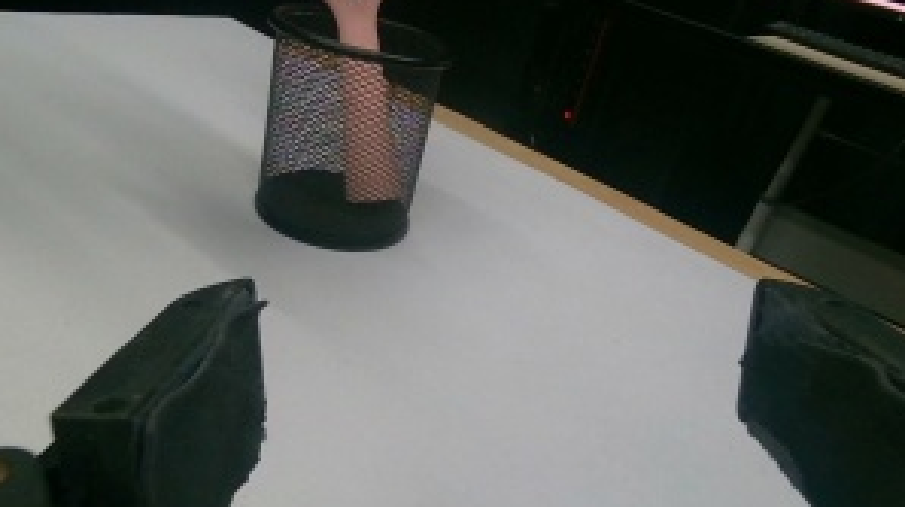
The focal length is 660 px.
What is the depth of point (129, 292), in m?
0.261
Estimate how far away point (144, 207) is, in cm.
31.9
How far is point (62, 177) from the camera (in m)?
0.324
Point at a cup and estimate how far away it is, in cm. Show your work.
Location: (344, 138)
Opposite edges: (319, 242), (358, 49)
Apparent size = sqrt((358 - 319)**2 + (242 - 49)**2) = 197 px
Actual size ~ 9.5 cm
Distance = focal length * actual size / apparent size = 660 * 9.5 / 197 = 31.8 cm
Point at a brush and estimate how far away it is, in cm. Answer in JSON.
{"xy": [347, 1], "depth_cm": 33.6}
